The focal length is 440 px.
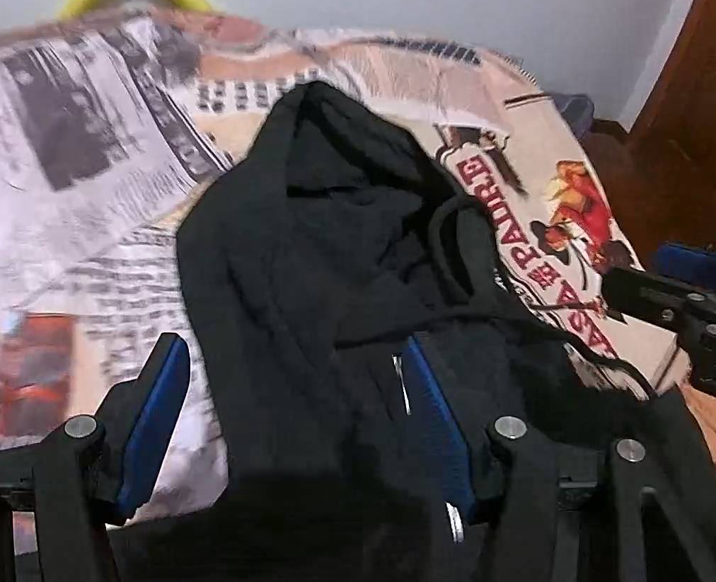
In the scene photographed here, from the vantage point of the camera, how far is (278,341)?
221 millimetres

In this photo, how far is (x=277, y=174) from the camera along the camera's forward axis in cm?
26.7

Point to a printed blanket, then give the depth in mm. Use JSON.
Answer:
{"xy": [27, 229], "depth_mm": 222}

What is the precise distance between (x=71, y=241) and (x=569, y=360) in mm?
327

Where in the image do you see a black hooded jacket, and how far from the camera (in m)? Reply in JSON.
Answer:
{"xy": [331, 243], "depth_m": 0.258}

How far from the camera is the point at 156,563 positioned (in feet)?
0.525

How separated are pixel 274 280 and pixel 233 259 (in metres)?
0.031

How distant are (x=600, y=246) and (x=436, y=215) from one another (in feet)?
0.883

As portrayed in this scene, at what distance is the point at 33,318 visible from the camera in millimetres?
213

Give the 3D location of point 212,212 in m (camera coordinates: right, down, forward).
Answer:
(-0.096, -0.051, 0.274)

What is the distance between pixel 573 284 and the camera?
0.383 metres

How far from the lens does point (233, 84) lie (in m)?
0.348

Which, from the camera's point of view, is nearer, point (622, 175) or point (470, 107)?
point (470, 107)

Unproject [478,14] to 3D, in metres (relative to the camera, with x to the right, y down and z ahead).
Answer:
(0.411, -0.840, 1.128)

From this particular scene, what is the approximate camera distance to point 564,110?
4.049 ft

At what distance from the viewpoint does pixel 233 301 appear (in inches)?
9.60

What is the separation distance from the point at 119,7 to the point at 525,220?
3.341 feet

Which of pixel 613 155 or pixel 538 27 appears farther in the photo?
pixel 613 155

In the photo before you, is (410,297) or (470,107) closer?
(410,297)
